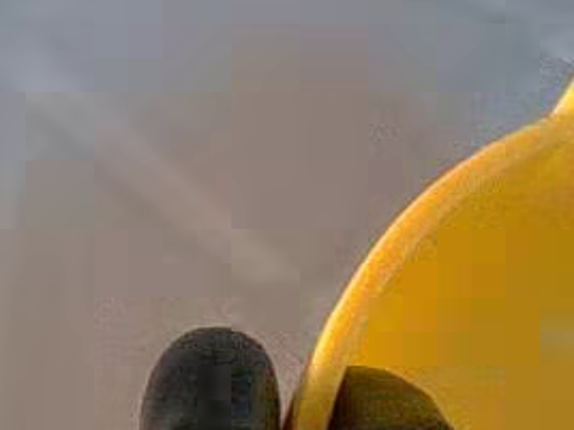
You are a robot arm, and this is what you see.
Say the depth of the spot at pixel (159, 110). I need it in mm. 207 millimeters
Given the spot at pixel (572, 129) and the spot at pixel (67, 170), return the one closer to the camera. the spot at pixel (572, 129)
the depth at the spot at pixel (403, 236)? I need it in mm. 94 millimeters
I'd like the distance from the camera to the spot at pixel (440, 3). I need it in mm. 238 millimeters
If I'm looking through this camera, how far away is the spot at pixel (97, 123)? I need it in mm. 203 millimeters
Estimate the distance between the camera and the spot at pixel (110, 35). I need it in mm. 223 millimeters
